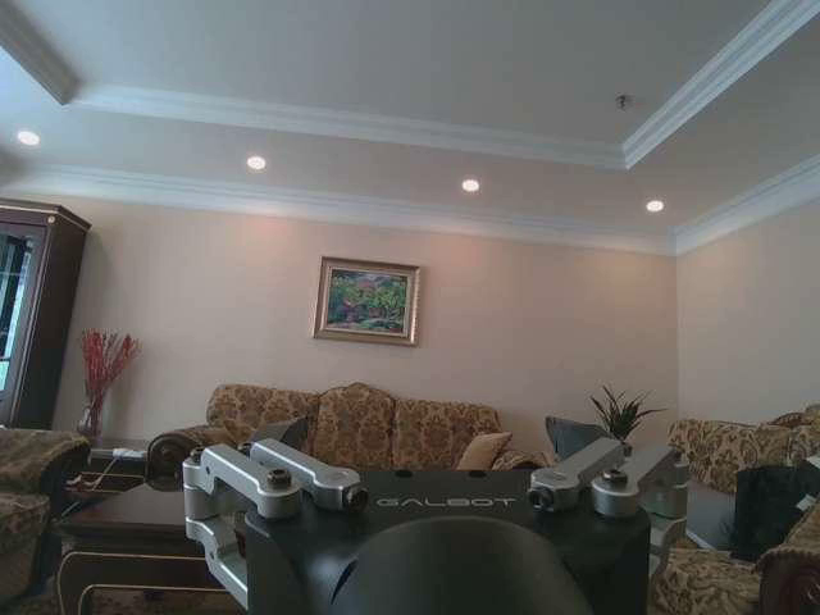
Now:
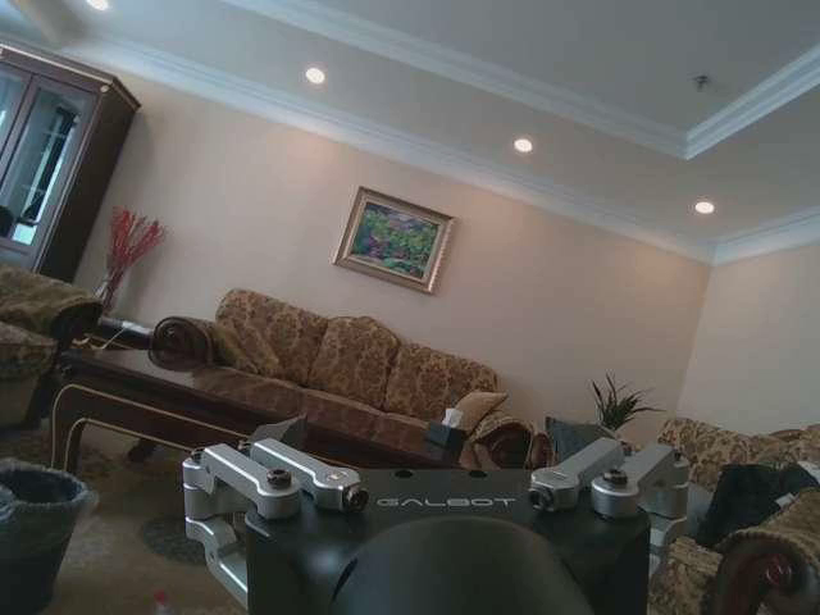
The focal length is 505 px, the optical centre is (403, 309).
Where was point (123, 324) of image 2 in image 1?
[114, 453]
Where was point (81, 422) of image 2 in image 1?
[89, 589]
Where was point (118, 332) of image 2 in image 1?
[110, 463]
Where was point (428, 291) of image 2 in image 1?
[411, 343]
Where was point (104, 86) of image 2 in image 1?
[50, 217]
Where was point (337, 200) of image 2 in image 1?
[303, 275]
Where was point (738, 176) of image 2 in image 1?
[678, 174]
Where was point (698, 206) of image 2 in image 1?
[648, 206]
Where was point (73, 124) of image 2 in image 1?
[25, 260]
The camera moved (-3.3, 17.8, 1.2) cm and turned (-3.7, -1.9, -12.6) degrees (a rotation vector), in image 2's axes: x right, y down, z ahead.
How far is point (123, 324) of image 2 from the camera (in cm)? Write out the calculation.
Match in image 1: (114, 453)
Lens distortion: small
With the camera's turn undone = (114, 453) rotated by (3.7, 1.9, 12.6) degrees = (119, 354)
Disparity in y = 354 − 324 = 30 px
Pixels from centre = 354 − 309 = 45 px
Depth = (focal length × move down − pixels from centre × move ahead) / disparity = (505 × 17.8 − 45 × 1.2) / 30 = (8989 − 54) / 30 = 8935 / 30 = 297.8 cm
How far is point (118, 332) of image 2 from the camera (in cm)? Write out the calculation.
Match in image 1: (110, 463)
Lens distortion: small
With the camera's turn undone = (110, 463) rotated by (3.7, 1.9, 12.6) degrees = (114, 363)
Disparity in y = 363 − 332 = 31 px
Pixels from centre = 363 − 309 = 54 px
Depth = (focal length × move down − pixels from centre × move ahead) / disparity = (505 × 17.8 − 54 × 1.2) / 31 = (8989 − 64.8) / 31 = 8924.2 / 31 = 287.9 cm
